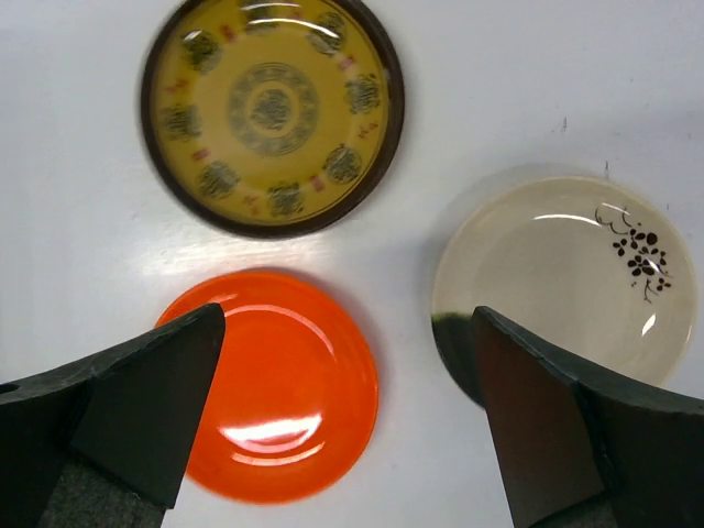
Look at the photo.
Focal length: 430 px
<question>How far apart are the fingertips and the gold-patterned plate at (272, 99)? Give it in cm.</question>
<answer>About 16.6 cm.</answer>
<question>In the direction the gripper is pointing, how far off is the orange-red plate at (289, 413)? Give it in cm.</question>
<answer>About 2.2 cm.</answer>
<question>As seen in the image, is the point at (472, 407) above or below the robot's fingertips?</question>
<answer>Below.</answer>
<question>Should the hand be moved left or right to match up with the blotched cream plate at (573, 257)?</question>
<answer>Right.</answer>
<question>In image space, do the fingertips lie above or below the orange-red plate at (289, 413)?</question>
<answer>Above.</answer>
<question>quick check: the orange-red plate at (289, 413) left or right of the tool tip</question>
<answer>Left.</answer>
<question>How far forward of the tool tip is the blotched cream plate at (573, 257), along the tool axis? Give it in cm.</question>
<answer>About 8.9 cm.</answer>
